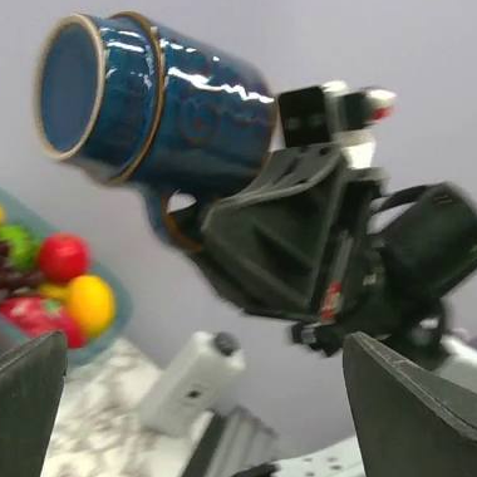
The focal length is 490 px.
[INFO] side offset the blue-grey mug: Left: 1.4 cm.
[INFO] fingertips to the blue-grey mug along approach axis: 7.2 cm.
